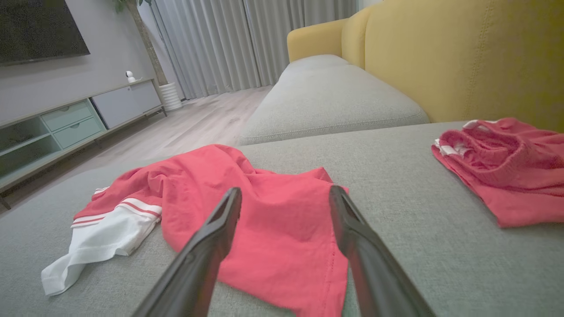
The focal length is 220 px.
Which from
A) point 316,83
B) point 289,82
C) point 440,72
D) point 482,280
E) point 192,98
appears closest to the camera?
point 482,280

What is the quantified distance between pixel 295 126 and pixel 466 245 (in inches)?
19.50

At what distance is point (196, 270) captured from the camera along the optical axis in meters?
0.065

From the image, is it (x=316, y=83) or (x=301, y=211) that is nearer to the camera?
(x=301, y=211)

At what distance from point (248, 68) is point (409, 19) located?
10.794 feet

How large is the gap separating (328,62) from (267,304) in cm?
183.0

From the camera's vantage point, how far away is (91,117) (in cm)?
195.7

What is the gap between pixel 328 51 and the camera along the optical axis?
247.6cm

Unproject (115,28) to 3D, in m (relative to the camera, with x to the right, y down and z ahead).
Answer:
(-2.010, -1.774, 2.507)

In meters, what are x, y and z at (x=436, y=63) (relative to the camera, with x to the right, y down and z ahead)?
(0.401, -0.294, 0.551)

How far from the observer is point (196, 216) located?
25.2 cm

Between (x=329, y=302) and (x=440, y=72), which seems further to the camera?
(x=440, y=72)

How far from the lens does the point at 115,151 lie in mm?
1983

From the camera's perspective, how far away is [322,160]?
0.327 meters

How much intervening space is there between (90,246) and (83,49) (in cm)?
289.5

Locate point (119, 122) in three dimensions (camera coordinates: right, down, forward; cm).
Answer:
(-171.4, -56.4, 223.5)

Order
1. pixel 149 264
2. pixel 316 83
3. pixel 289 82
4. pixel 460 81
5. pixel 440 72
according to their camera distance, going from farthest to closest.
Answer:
pixel 289 82 > pixel 316 83 > pixel 440 72 > pixel 460 81 > pixel 149 264

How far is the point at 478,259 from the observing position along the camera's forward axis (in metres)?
0.166

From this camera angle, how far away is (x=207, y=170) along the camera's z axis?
0.935 ft

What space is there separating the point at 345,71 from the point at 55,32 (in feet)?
8.529

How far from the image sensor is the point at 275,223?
0.705ft

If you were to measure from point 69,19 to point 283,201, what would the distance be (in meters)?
3.112

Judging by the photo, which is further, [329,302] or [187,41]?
[187,41]
